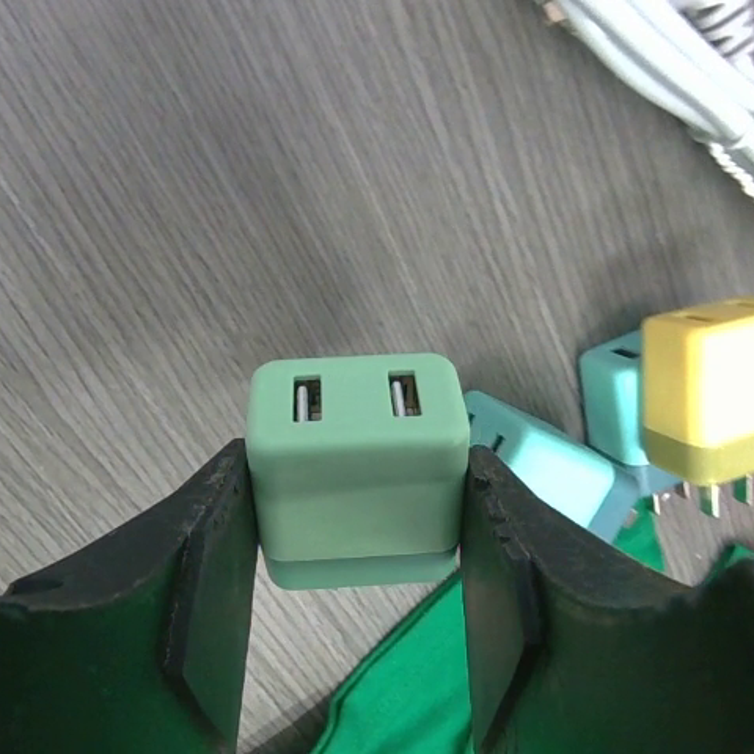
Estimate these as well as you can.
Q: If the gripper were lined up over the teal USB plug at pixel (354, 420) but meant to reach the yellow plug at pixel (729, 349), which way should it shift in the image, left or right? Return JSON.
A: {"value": "right"}
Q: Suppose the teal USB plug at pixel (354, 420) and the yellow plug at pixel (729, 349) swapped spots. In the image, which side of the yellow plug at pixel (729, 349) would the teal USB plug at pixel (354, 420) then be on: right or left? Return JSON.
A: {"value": "right"}
